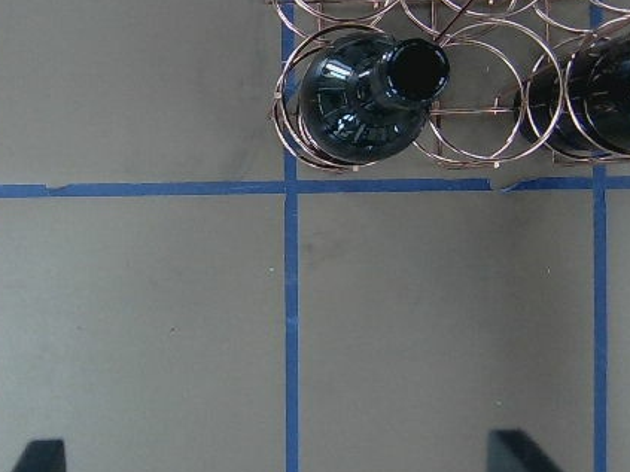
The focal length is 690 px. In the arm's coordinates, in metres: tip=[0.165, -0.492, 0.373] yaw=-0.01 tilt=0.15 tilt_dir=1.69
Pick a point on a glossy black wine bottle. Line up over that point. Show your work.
Glossy black wine bottle: at (371, 84)
Going straight down, the gripper lands at: (248, 294)
Error right in the picture ≈ 0.052 m
Error up in the picture ≈ 0.114 m
Picture right, in the arm's axes = (cos(yaw), sin(yaw)) = (cos(-0.01), sin(-0.01)) = (1.000, -0.010)
Picture up, in the arm's axes = (-sin(yaw), cos(yaw)) = (0.010, 1.000)
Move = error right × picture right + error up × picture up = 0.052 × (1.000, -0.010) + 0.114 × (0.010, 1.000) = (0.053, 0.113) m
New position = tip + move = (0.165, -0.492) + (0.053, 0.113) = (0.218, -0.379) m
Distance to move = √(0.053² + 0.113²) = 0.125 m
Lined up before moving (within 0.02 m)? 0.125 ≥ 0.02, so no
